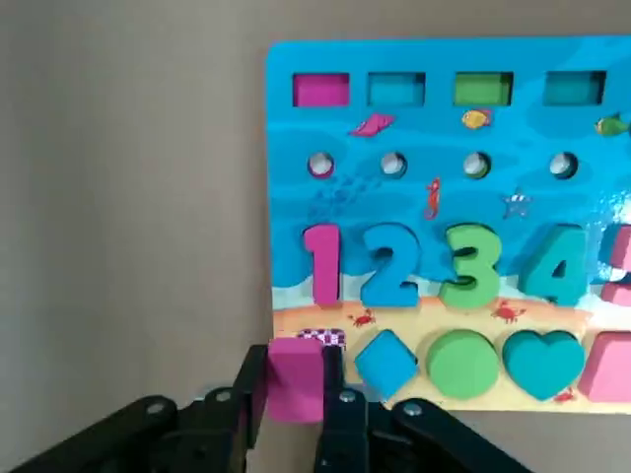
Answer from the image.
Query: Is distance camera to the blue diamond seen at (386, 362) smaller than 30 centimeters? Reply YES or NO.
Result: YES
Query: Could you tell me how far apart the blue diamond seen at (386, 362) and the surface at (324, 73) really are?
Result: 13.8 centimeters
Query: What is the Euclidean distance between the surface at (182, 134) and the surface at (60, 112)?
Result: 6.0 centimeters
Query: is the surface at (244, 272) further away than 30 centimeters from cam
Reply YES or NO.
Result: NO
